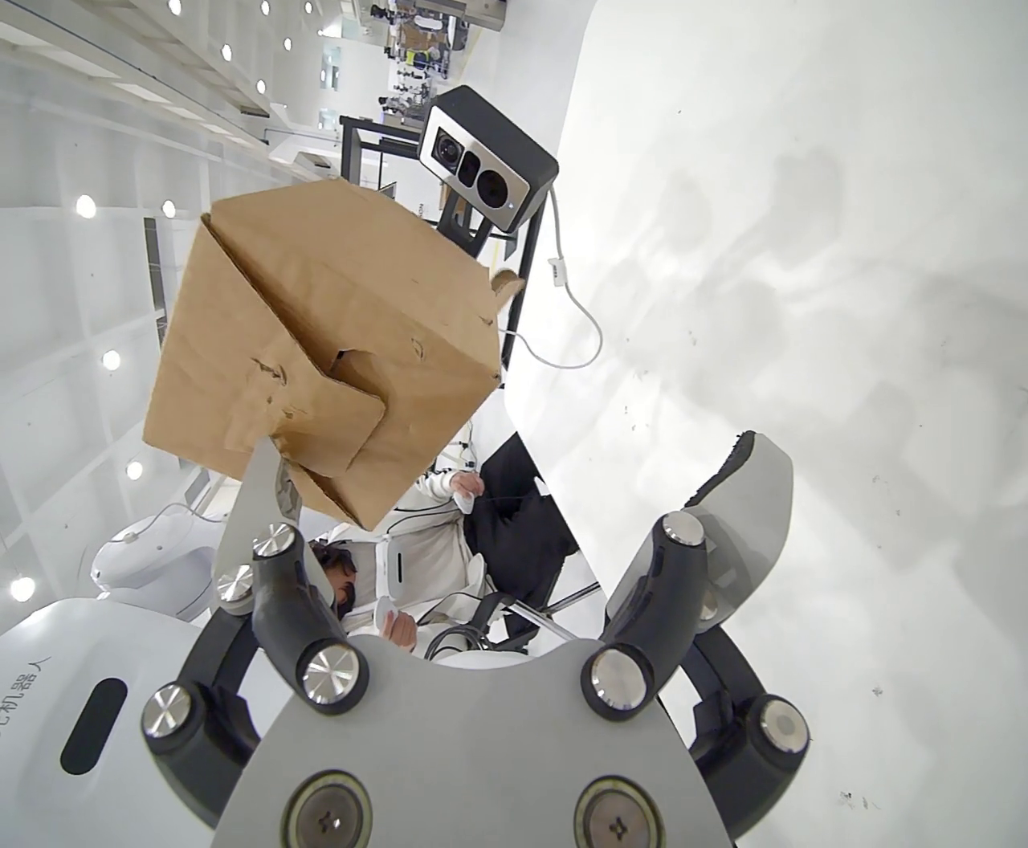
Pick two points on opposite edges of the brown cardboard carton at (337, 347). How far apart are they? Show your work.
Physical span ≈ 7.9 cm
Opposite edges: (181, 286), (480, 404)
Span in the image = √((480 - 181)² + (404 - 286)²) = 321 px
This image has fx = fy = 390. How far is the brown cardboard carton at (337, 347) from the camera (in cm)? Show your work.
Depth = focal length · physical span / span in the image = 390 · 7.9 / 321 = 9.6 cm
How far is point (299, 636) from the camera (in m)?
0.065
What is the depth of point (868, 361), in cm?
16.6
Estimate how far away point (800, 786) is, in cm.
17.2
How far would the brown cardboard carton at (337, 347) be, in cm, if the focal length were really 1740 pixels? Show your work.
Depth = focal length · physical span / span in the image = 1740 · 7.9 / 321 = 42.8 cm
